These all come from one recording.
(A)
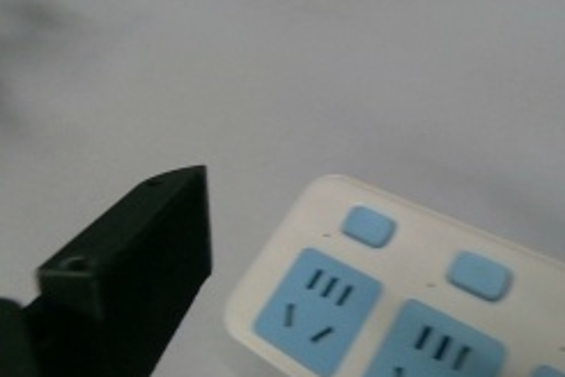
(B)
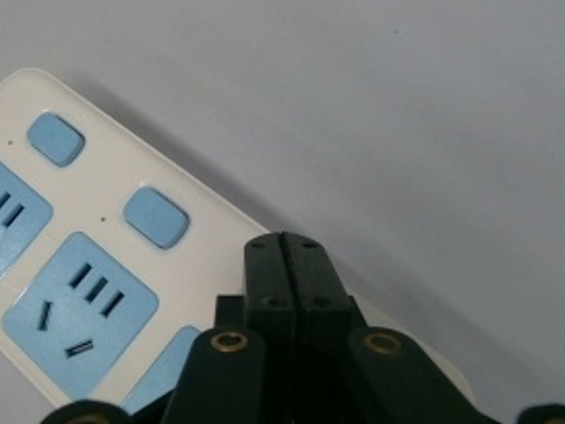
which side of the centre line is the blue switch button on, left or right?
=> left
